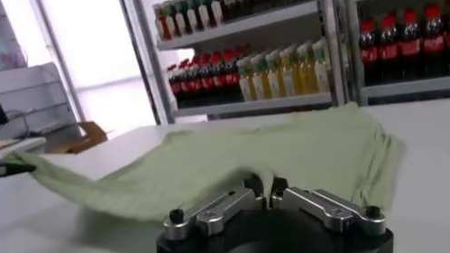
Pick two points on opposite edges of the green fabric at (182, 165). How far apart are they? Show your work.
Actual size ≈ 58.6 cm
Edges: (33, 173), (401, 154)
Apparent size = sqrt((401 - 33)^2 + (173 - 154)^2) = 368 px
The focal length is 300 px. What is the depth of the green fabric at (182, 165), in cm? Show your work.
Depth = focal length * actual size / apparent size = 300 * 58.6 / 368 = 47.8 cm
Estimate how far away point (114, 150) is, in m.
0.866
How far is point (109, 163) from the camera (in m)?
0.756
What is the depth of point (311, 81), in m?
1.242
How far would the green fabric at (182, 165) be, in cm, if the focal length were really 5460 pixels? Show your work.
Depth = focal length * actual size / apparent size = 5460 * 58.6 / 368 = 869.4 cm
